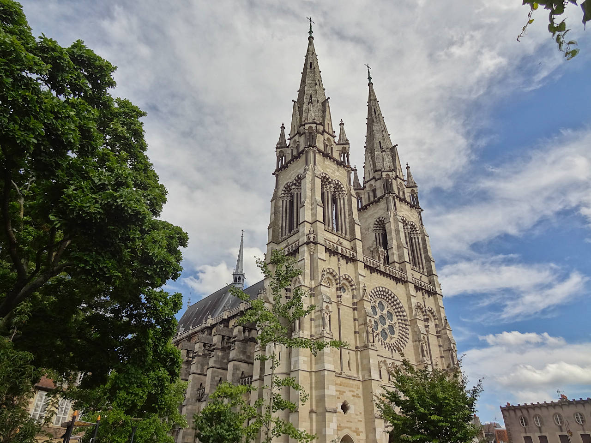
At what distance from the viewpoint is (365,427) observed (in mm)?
20953

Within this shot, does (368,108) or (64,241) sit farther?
(368,108)

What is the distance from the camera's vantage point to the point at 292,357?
811 inches

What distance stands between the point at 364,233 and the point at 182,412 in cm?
2107

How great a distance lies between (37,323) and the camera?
31.6 ft

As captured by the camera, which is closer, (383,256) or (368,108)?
(383,256)

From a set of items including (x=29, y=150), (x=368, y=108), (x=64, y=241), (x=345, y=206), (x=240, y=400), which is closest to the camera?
(x=29, y=150)

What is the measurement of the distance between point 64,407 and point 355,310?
2127cm

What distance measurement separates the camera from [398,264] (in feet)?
101

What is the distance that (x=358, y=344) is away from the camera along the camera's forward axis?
23.3 m

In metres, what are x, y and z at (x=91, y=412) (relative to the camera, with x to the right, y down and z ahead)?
(-10.29, 9.64, 18.70)

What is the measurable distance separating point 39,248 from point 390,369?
21327mm

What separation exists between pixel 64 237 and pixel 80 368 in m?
4.39

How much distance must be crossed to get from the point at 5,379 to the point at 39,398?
21848 millimetres

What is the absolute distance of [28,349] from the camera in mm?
9852

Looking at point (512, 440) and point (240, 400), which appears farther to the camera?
point (512, 440)

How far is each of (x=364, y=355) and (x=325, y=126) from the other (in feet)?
63.1

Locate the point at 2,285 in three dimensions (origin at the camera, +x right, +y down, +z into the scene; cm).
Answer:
(-797, 174, 1009)

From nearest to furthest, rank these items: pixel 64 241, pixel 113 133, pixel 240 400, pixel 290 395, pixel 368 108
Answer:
pixel 64 241 → pixel 113 133 → pixel 240 400 → pixel 290 395 → pixel 368 108

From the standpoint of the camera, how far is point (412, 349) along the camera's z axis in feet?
89.6

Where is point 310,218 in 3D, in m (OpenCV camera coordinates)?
(1.02, -0.21, 26.00)

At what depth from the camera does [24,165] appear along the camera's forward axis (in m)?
8.26

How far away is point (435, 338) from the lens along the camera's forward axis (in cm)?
2922
